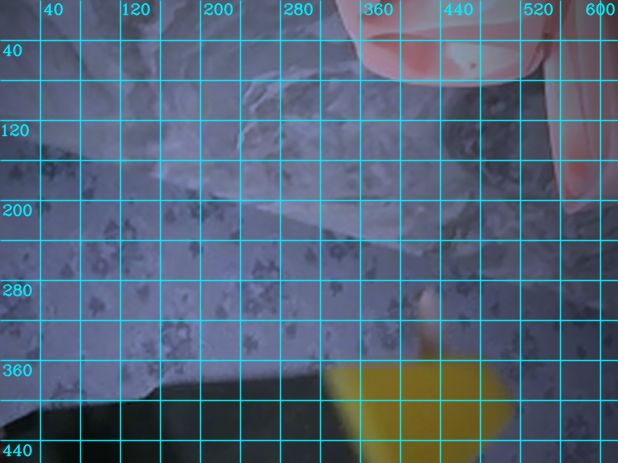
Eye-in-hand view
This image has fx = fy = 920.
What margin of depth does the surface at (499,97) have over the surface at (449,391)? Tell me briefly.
About 13.9 inches.
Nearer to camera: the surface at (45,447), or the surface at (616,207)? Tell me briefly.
the surface at (45,447)
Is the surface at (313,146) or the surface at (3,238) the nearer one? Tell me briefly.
The surface at (313,146) is closer to the camera.
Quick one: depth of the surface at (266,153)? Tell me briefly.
Its depth is about 24.9 inches.
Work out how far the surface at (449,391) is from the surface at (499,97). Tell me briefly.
approx 14.9 inches
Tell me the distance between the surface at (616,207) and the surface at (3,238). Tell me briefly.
approx 17.4 inches
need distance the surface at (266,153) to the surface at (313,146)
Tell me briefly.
1.4 inches
